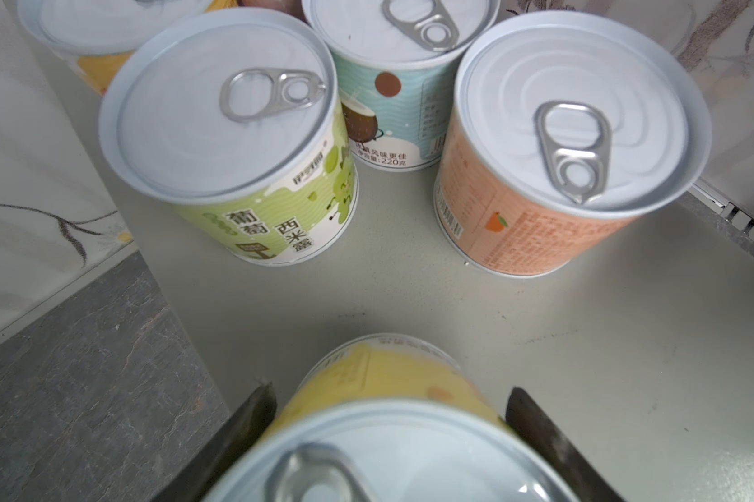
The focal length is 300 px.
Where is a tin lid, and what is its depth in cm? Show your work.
Position in the image: (216, 108)
Edge pixels: (100, 139), (334, 74)
Span in the image = sqrt((334 - 100)^2 + (139 - 74)^2) = 243 px
Real span ≈ 7.5 cm
Distance from the camera = focal length * real span / span in the image = 300 * 7.5 / 243 = 9.3 cm
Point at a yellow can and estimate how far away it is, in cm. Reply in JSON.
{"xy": [95, 8], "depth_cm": 11.7}
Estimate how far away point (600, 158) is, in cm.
8.8
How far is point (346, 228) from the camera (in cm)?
14.7
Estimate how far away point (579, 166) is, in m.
0.088
